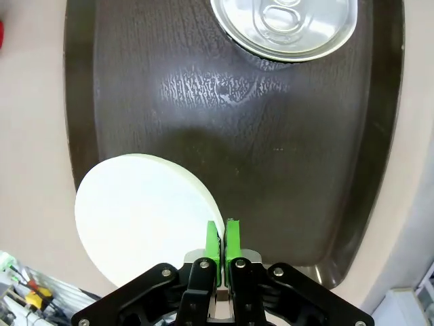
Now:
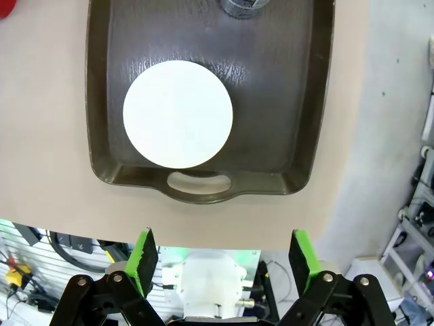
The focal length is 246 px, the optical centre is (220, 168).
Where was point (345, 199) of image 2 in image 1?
hidden
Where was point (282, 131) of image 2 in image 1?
[320, 221]
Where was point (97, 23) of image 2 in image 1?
[76, 79]
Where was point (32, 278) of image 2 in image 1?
[53, 301]
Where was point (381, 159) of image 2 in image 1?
[425, 189]
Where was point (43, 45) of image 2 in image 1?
[29, 98]
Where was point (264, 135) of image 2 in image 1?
[295, 226]
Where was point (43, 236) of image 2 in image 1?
hidden
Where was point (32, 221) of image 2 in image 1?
[42, 269]
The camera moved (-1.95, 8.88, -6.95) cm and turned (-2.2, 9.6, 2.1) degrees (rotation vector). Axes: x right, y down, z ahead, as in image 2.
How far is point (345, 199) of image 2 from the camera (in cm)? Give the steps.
Match in image 1: hidden, so can't triangulate
Estimated depth ≈ 142.1 cm
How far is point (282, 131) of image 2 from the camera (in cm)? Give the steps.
Match in image 1: (320, 221)
Lens distortion: too large to triangulate
Estimated depth ≈ 31.1 cm
